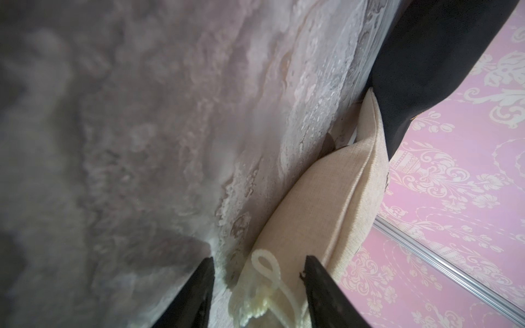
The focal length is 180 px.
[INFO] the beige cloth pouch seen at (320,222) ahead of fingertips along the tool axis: 2.6 cm
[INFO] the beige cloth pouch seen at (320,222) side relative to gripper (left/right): right
